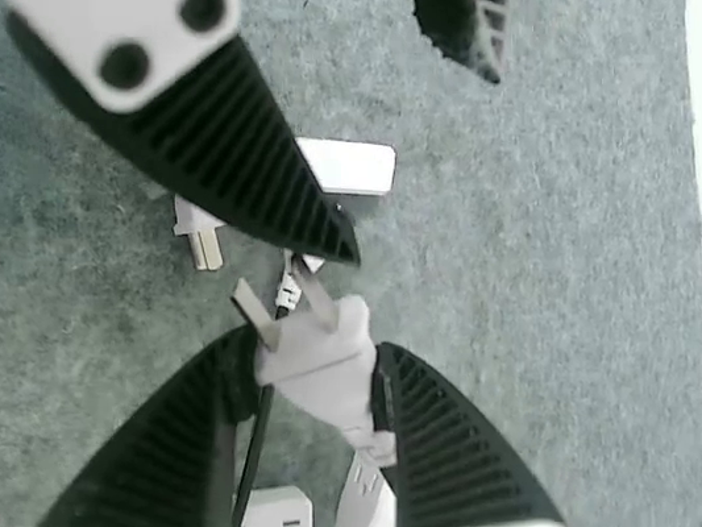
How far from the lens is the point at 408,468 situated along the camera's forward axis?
3.62 inches

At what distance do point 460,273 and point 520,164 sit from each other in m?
0.082

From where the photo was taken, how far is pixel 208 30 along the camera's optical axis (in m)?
0.069

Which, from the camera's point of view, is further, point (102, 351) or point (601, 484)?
point (601, 484)

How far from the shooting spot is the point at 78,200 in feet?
0.717

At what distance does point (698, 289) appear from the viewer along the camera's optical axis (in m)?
0.449

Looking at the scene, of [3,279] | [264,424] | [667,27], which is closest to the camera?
[3,279]

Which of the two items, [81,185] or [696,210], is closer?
[81,185]

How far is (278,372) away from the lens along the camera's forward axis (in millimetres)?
116

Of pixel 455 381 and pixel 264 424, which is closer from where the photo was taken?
pixel 264 424

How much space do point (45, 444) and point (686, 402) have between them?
417mm

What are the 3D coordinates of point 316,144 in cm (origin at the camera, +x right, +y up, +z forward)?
(-1.4, 4.9, 24.4)

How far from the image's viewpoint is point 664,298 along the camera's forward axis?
0.423m

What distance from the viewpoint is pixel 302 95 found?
0.892 ft

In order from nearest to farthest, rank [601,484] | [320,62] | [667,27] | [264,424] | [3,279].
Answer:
[3,279]
[264,424]
[320,62]
[601,484]
[667,27]

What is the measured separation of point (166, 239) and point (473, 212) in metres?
0.168

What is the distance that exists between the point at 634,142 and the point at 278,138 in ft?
1.286

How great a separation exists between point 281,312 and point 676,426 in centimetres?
32.4

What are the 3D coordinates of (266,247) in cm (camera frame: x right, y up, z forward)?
(-3.7, 0.7, 25.8)

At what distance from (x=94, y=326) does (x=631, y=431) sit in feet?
1.118

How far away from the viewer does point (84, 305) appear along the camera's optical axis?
0.713 ft

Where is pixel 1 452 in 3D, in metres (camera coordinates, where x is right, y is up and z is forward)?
(-0.117, -0.064, 0.201)

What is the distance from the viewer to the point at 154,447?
0.092 meters
